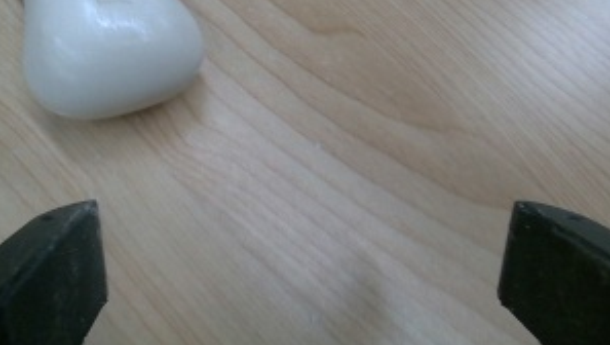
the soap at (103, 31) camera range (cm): 11.7
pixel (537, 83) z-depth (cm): 17.2
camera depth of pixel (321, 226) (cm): 14.0
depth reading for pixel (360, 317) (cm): 13.3
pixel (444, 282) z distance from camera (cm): 14.1
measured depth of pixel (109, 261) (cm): 12.5
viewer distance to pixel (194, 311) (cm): 12.5
